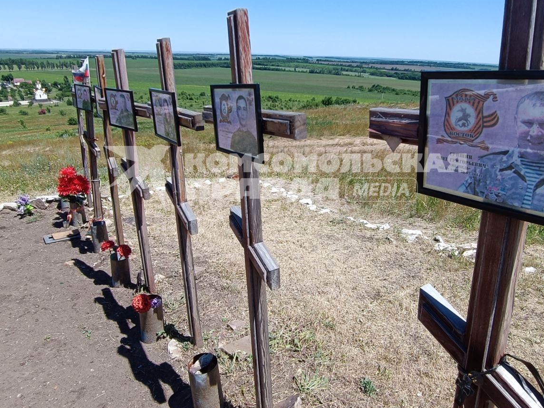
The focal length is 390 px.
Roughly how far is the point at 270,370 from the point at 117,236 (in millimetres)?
3381

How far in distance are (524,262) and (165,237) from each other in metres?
5.38

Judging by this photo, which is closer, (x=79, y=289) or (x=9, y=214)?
(x=79, y=289)

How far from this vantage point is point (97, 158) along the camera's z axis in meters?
6.43

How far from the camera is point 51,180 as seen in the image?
31.9 ft

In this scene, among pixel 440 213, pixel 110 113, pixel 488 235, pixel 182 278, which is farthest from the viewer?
pixel 440 213

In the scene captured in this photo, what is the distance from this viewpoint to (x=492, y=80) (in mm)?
1196

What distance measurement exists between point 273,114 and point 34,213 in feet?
24.2

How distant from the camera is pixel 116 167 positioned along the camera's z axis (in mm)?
5343

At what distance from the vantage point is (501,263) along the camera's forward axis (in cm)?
138

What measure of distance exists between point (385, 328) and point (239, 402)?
5.36ft

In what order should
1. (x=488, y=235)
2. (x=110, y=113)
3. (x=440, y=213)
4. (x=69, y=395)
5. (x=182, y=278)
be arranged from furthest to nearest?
(x=440, y=213) → (x=182, y=278) → (x=110, y=113) → (x=69, y=395) → (x=488, y=235)

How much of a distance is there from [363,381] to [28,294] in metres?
4.26

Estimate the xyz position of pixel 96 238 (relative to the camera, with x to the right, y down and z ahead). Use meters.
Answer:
(-2.70, 0.51, 6.21)

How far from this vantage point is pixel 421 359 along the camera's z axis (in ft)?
12.0

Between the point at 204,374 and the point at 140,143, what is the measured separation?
14222 mm

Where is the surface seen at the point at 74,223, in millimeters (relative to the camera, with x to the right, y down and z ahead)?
(-3605, 335, 7357)

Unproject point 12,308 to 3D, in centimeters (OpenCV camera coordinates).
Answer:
(-309, 123, 489)

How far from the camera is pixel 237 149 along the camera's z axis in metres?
2.57

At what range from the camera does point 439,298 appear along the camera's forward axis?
70.8 inches

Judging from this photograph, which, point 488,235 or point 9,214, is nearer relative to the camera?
point 488,235

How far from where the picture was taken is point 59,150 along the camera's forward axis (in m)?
14.9

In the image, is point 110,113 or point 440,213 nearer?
point 110,113
